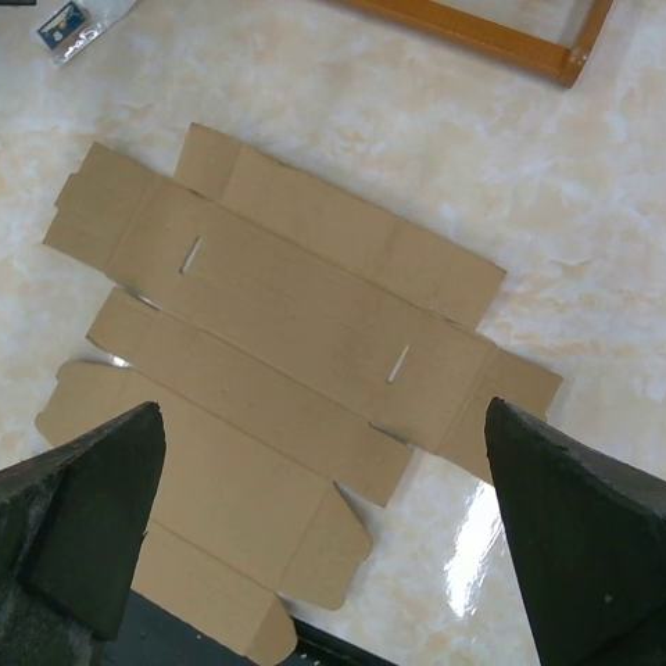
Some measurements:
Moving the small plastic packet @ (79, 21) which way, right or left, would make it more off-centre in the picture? left
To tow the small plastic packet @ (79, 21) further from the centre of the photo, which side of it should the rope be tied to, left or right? left
